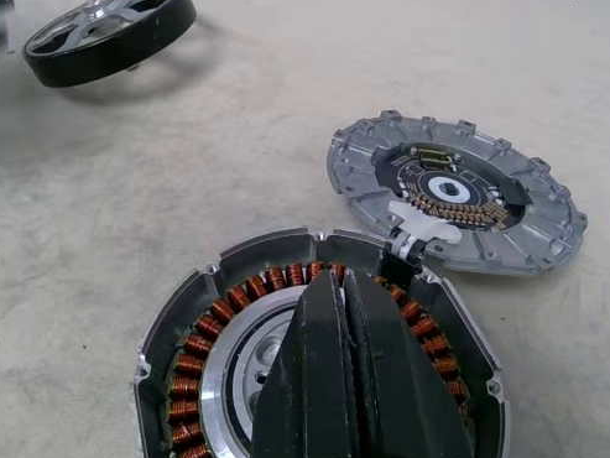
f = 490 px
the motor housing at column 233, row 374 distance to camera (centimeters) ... 12
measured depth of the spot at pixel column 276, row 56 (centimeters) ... 24
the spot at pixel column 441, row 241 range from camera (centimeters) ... 14
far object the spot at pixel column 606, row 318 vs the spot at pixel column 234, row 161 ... spot at pixel column 234, row 161
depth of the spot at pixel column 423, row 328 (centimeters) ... 12
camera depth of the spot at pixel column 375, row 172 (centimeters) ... 17
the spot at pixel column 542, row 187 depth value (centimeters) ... 17
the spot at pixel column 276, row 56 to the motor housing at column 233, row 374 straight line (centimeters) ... 17
